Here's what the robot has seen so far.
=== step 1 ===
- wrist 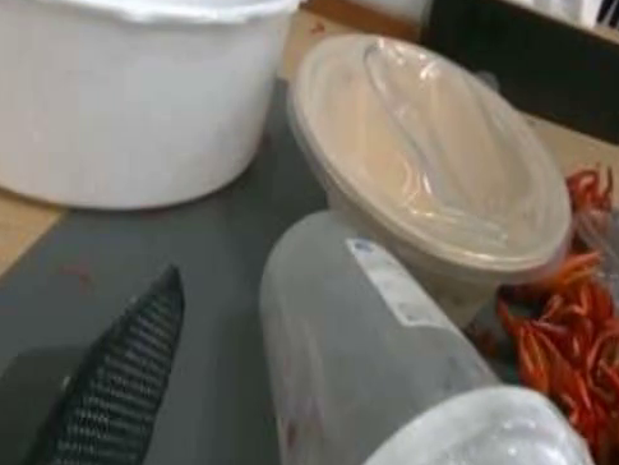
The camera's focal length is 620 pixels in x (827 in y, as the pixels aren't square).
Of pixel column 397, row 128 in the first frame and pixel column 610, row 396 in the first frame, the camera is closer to pixel column 610, row 396 in the first frame.
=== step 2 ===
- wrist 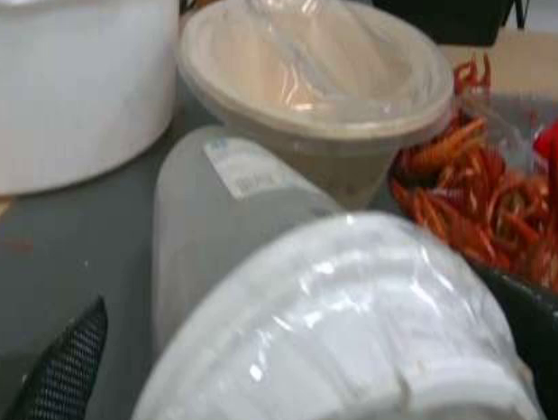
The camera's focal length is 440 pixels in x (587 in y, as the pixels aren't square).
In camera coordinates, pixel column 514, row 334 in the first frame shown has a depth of 31 centimeters.
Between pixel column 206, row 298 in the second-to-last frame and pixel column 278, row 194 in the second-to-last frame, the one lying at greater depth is pixel column 278, row 194 in the second-to-last frame.
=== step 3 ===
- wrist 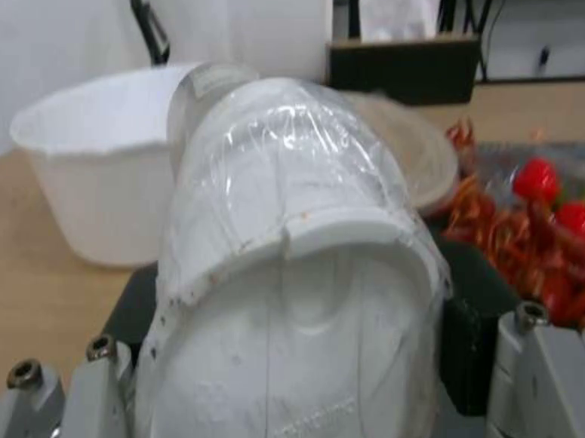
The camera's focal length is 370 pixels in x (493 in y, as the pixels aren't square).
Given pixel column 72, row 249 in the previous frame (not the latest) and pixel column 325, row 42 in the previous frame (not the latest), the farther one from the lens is pixel column 325, row 42 in the previous frame (not the latest).
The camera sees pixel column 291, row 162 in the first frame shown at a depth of 43 centimeters.
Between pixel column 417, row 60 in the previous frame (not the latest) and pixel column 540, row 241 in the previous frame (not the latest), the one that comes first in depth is pixel column 540, row 241 in the previous frame (not the latest).
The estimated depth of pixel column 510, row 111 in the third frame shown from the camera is 58 centimeters.
